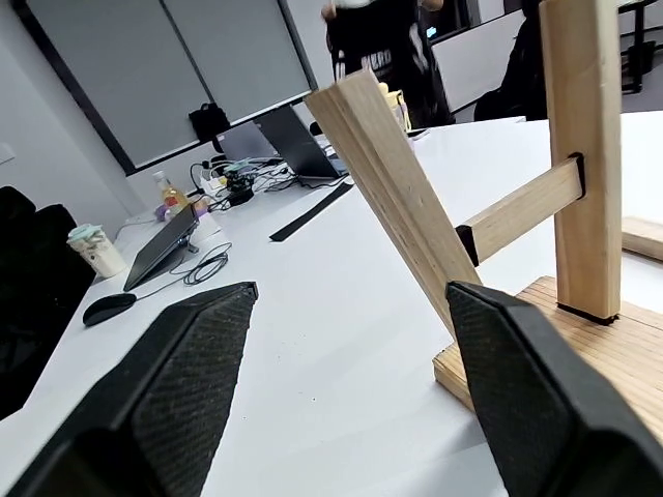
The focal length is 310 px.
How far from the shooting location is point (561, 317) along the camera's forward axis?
0.247 meters

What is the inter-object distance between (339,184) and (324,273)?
44.2cm

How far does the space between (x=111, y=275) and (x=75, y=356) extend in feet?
1.390

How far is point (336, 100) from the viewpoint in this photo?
0.423ft

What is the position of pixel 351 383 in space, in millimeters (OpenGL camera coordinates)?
(9, -108, -294)

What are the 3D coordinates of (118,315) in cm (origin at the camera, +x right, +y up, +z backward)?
(-45.9, -9.6, -64.8)

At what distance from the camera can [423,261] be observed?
0.165m

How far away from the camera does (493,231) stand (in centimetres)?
18.3

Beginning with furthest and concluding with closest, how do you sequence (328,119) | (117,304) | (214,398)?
(117,304) → (328,119) → (214,398)

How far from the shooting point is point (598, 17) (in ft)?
0.561

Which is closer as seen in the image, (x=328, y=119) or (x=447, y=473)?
(x=328, y=119)

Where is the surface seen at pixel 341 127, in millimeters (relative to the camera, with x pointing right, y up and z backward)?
(0, 62, -139)

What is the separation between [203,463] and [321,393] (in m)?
0.242

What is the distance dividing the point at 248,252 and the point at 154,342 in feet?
2.140

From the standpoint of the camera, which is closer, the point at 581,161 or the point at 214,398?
the point at 214,398

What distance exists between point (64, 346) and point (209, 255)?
0.325 metres

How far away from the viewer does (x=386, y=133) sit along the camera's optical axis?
134 millimetres

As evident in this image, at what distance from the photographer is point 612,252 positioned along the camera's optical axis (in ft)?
0.692

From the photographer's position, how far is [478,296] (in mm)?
80

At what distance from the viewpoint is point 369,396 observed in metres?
0.277

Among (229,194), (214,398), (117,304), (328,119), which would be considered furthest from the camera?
(229,194)

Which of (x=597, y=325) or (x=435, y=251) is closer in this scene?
(x=435, y=251)

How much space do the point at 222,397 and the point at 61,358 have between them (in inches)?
27.62
